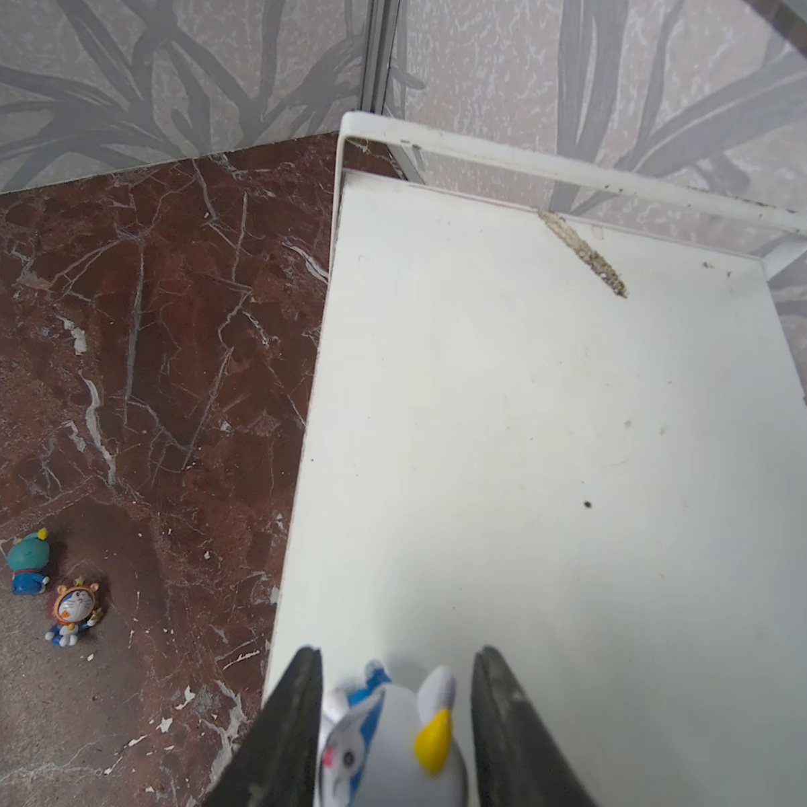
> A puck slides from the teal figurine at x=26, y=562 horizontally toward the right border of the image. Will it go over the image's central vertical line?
Yes
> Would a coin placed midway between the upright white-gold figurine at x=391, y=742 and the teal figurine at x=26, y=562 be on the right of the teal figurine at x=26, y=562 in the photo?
Yes
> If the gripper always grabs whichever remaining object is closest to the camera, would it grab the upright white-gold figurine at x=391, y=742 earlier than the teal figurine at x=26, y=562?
Yes
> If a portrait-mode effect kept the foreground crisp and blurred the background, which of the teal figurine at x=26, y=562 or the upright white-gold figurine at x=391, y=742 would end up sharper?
The upright white-gold figurine
